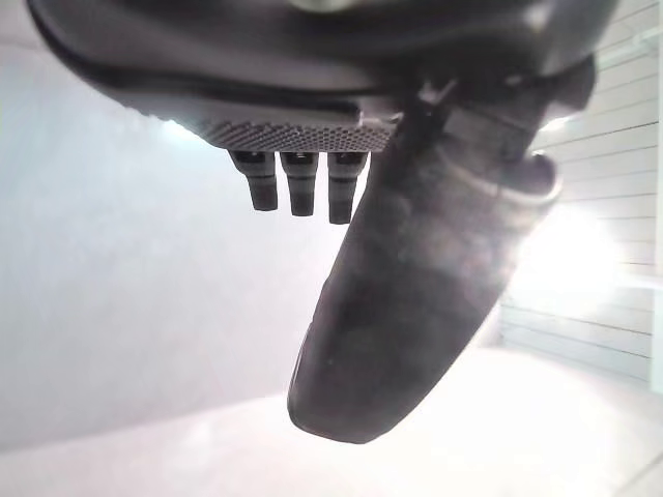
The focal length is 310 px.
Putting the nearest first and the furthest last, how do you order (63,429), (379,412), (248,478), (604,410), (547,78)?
(547,78), (379,412), (248,478), (63,429), (604,410)

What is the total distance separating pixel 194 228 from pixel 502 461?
1.139 metres

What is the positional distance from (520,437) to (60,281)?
4.616ft

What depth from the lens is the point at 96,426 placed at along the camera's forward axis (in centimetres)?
91.7

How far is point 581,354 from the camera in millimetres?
1349

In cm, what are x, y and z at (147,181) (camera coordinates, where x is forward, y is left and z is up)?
(95.9, 57.1, 24.0)

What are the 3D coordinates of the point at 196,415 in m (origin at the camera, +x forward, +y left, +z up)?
(1.023, 0.449, -0.516)

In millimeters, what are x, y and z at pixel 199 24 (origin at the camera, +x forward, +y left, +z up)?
(42, 18, 32)

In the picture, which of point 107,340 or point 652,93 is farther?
point 652,93

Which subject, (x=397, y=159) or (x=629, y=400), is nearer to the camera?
(x=397, y=159)

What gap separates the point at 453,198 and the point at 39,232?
44.94 inches

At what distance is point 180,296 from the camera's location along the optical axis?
3.303 ft

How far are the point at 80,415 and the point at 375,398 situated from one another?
3.937 feet

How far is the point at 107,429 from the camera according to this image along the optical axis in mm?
929

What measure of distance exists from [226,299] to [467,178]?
1104mm

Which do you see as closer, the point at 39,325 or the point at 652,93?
the point at 39,325

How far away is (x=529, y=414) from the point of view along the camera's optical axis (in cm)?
102.6

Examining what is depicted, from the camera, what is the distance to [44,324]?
2.792ft

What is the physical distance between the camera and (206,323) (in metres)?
1.043

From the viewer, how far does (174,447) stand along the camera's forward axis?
2.876 feet

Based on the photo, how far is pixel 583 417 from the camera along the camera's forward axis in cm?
100.4

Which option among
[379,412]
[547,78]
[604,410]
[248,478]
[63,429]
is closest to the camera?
[547,78]

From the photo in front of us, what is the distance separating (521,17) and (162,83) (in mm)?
52
